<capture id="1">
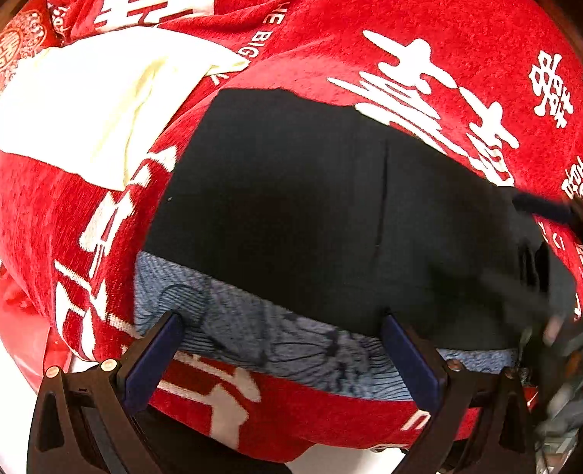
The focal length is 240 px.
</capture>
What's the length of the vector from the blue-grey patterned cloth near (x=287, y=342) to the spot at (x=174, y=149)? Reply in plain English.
I'd say 16.1 cm.
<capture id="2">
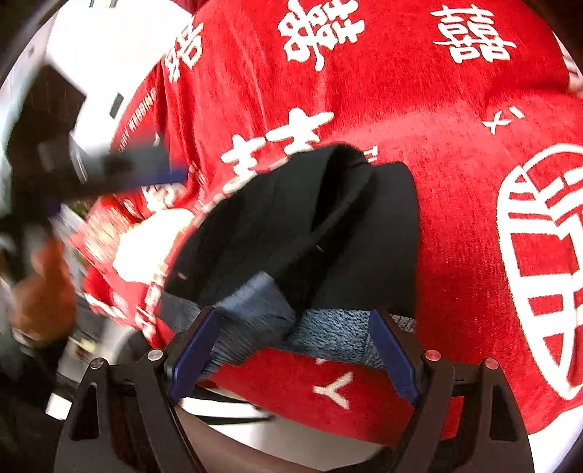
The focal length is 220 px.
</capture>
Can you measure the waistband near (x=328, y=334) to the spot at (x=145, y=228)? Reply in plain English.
I'd say 96.1 cm.
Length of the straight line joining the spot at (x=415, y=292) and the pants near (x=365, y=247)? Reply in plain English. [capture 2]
Looks like 4.9 cm.
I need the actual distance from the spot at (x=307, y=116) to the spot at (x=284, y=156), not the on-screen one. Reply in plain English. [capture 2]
It comes to 10.4 cm.
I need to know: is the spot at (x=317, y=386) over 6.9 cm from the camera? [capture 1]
yes
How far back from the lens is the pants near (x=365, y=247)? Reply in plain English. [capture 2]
15.9 cm from the camera.
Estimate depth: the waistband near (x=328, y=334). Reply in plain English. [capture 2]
Maybe 14.2 cm.
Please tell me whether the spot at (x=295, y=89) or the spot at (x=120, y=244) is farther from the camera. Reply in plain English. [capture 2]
The spot at (x=120, y=244) is farther.
